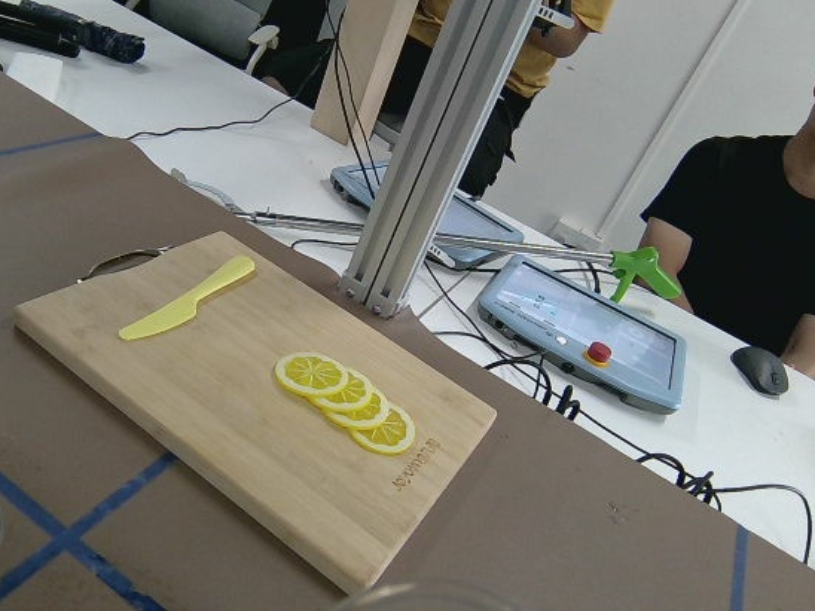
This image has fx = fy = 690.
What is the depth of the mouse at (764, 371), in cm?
104.7
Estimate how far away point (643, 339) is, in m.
1.024
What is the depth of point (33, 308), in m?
0.520
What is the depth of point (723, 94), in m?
2.146
